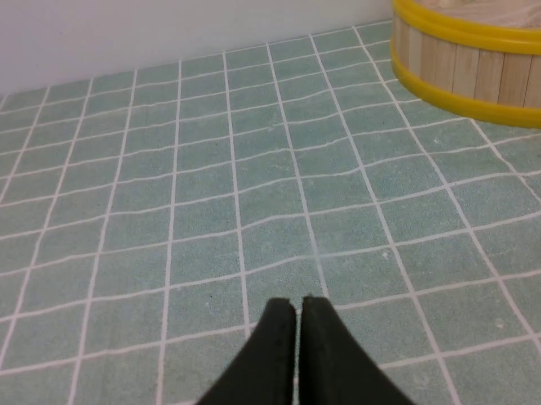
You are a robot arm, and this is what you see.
what is distance of the basket @ (492, 73) to the camera
A) 14.2 in B) 23.7 in
A
I'd like to know which is nearer the camera: the spot at pixel (427, 352) or the spot at pixel (521, 123).
A) the spot at pixel (521, 123) B) the spot at pixel (427, 352)
B
between the spot at pixel (469, 81) and the spot at pixel (315, 272) which is further from camera
A) the spot at pixel (469, 81) B) the spot at pixel (315, 272)
A
